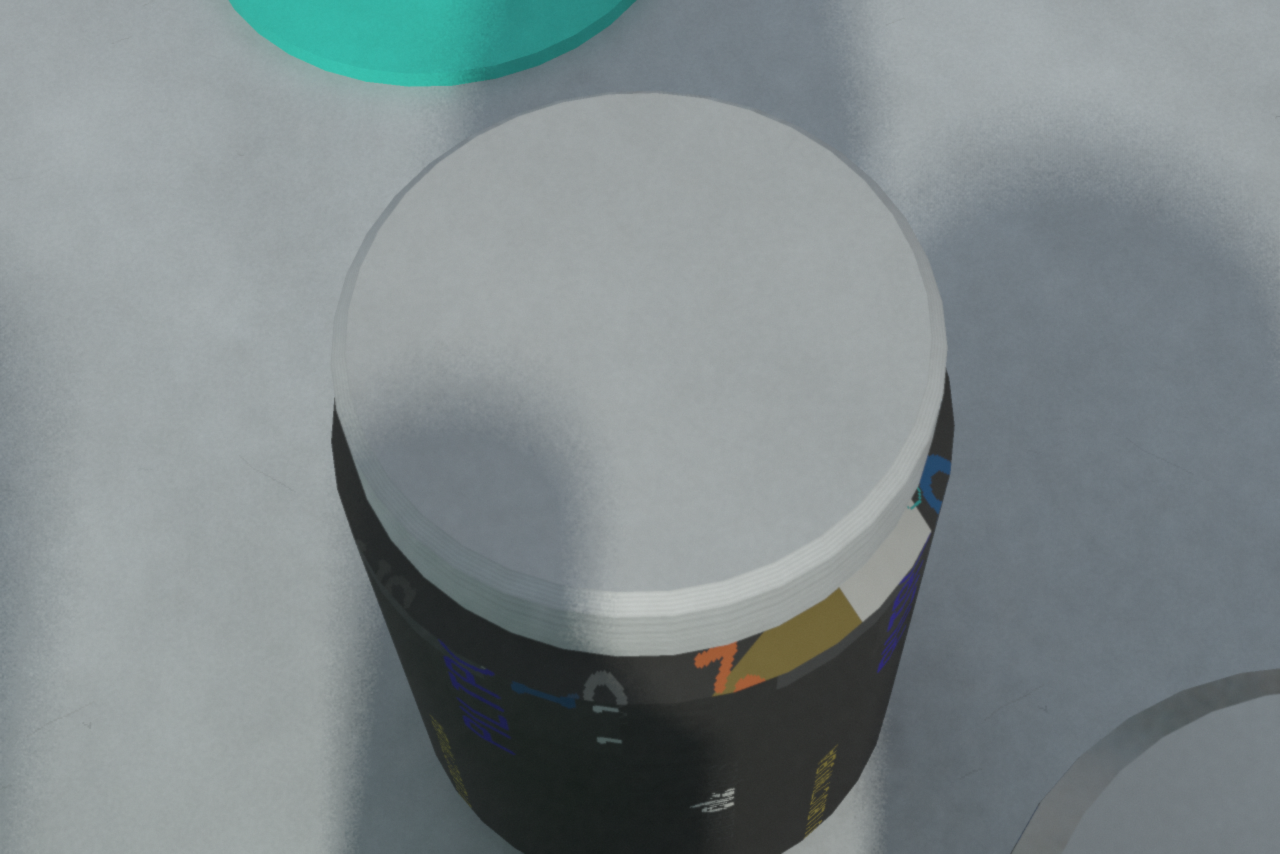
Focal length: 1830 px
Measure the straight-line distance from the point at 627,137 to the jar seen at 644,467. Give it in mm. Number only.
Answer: 45
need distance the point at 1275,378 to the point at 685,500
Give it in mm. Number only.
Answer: 168
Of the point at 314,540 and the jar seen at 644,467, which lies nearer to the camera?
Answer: jar seen at 644,467
